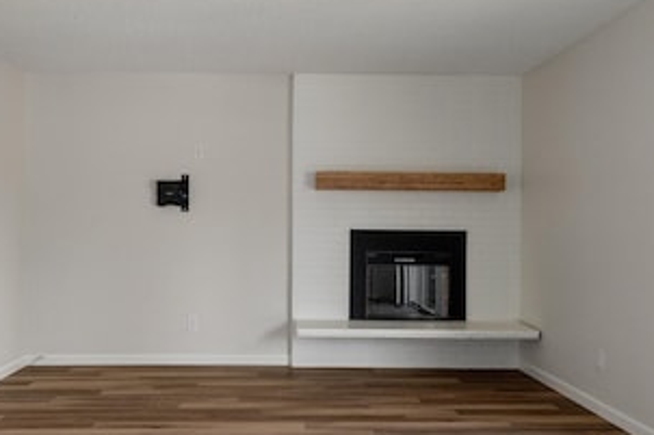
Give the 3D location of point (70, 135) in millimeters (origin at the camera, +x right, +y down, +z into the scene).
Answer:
(-2087, -666, 6047)

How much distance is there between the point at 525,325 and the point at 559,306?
21.3 inches

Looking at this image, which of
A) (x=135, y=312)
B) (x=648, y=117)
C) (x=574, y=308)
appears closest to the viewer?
(x=648, y=117)

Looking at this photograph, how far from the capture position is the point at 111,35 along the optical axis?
15.8 feet

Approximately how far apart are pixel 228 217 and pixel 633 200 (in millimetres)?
3132

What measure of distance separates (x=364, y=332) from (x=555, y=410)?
1.46 metres

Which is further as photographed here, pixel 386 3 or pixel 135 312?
pixel 135 312

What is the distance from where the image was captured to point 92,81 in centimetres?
608

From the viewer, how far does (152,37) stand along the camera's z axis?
487 cm

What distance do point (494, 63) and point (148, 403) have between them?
346 cm

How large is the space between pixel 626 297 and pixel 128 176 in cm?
384

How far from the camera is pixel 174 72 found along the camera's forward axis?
19.7 feet

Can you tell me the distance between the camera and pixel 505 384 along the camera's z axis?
18.0ft

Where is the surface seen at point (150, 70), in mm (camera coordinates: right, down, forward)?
(-1401, -1162, 5930)

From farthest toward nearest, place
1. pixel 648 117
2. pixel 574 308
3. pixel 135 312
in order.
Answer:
pixel 135 312
pixel 574 308
pixel 648 117

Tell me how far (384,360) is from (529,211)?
1.65 metres

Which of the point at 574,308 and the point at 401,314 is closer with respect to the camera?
the point at 574,308

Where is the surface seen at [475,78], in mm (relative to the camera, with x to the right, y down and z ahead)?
(1189, -1115, 6154)

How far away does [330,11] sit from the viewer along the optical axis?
4288 mm

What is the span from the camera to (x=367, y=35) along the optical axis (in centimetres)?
482

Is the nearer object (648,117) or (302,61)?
(648,117)

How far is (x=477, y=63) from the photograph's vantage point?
5.66 m

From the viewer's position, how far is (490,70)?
233 inches
